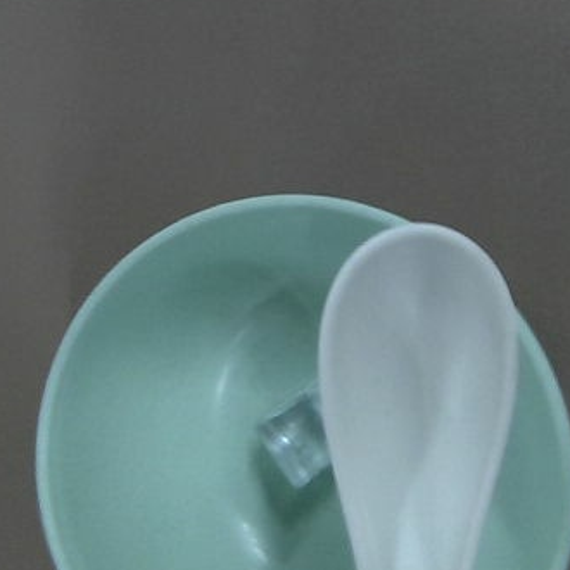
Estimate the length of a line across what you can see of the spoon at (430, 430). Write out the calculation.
Physical span ~ 3.9 cm
Edge pixels: (325, 430), (506, 430)
Span in pixels = 506 - 325 = 181 px
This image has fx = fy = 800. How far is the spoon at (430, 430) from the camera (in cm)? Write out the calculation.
Distance = focal length * physical span / span in pixels = 800 * 3.9 / 181 = 17.2 cm
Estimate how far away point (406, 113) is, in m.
0.249
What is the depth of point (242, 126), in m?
0.258
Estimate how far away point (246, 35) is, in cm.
25.9
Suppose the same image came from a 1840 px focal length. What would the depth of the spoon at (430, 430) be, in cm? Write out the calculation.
Distance = focal length * physical span / span in pixels = 1840 * 3.9 / 181 = 39.6 cm
